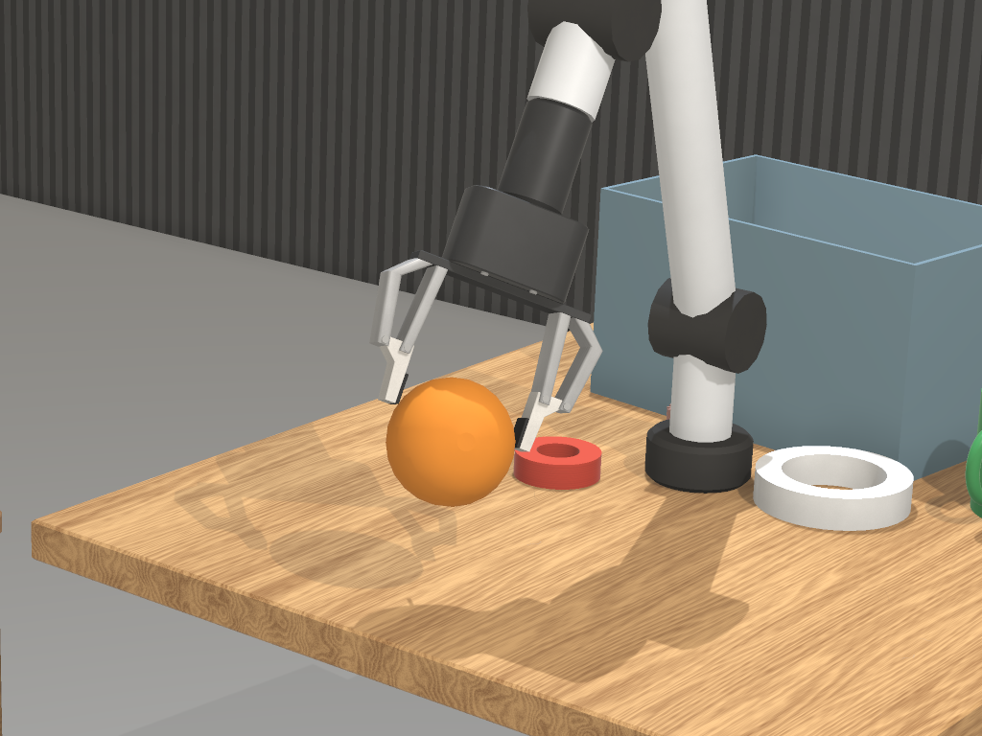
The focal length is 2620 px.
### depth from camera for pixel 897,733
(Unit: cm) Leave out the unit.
153

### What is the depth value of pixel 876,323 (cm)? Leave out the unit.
192

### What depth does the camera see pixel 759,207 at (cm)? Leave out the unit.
222

